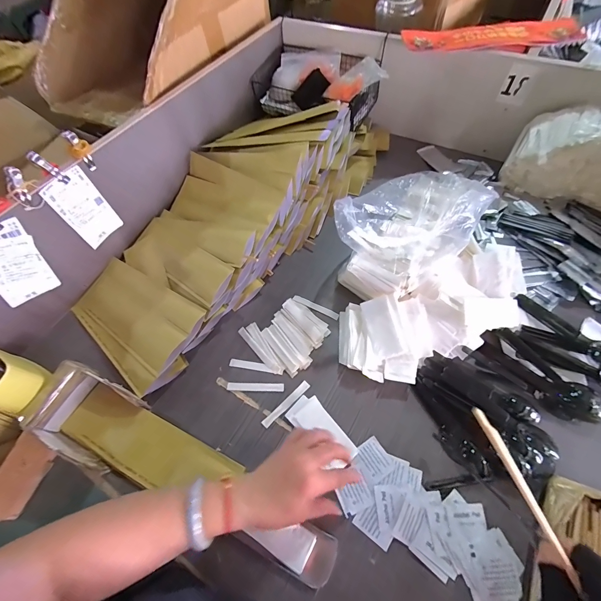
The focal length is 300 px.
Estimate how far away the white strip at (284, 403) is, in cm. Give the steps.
Endpoints: (263, 426), (308, 383)
Real size ~ 9.7 cm
Apparent size = sqrt((308 - 263)**2 + (426 - 383)**2) = 62 px
Distance from the camera = focal length * real size / apparent size = 300 * 9.7 / 62 = 46.9 cm
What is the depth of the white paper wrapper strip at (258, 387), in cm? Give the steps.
Endpoints: (226, 387), (284, 388)
Real size ~ 9.4 cm
Apparent size = sqrt((284 - 226)**2 + (388 - 387)**2) = 58 px
Distance from the camera = focal length * real size / apparent size = 300 * 9.4 / 58 = 48.6 cm
